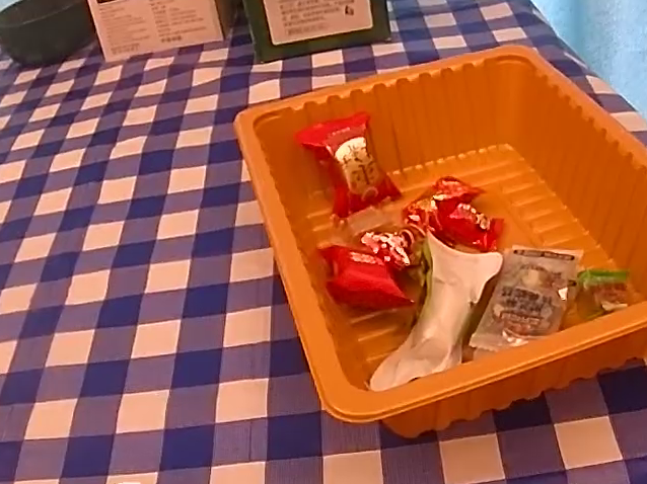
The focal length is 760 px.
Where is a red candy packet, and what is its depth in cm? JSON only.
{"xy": [341, 144], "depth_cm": 47.6}
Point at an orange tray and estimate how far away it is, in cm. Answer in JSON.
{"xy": [499, 121], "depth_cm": 52.1}
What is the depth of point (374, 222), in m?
0.471
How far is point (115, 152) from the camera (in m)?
0.599
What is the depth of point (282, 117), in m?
0.488
